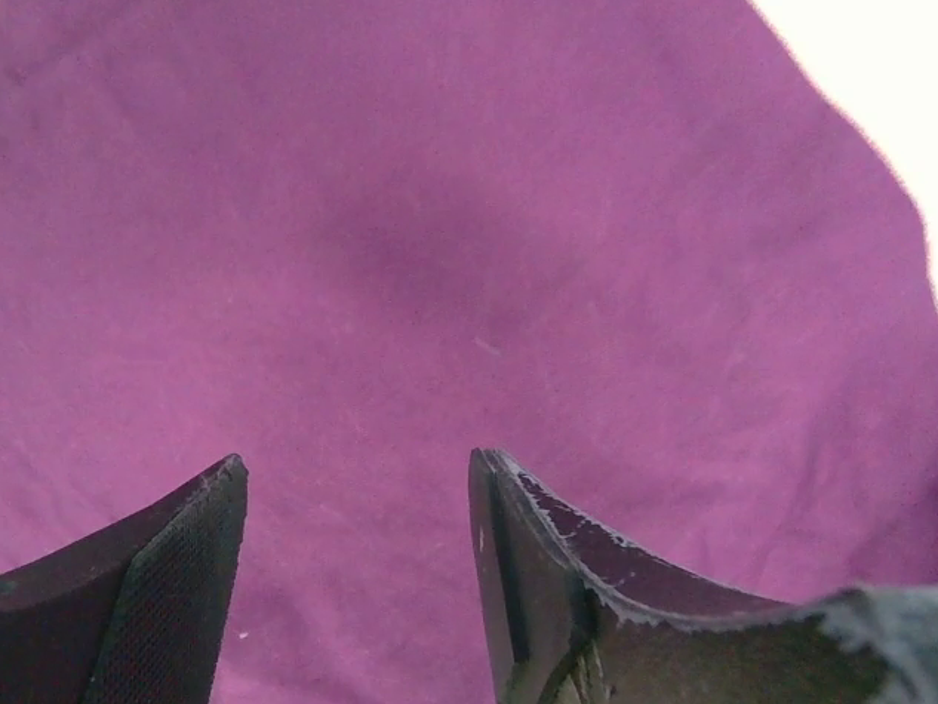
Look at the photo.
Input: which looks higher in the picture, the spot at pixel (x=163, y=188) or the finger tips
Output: the spot at pixel (x=163, y=188)
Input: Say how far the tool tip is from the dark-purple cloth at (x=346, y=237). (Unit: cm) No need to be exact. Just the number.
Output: 9
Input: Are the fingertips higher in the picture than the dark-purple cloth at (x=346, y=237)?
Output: no
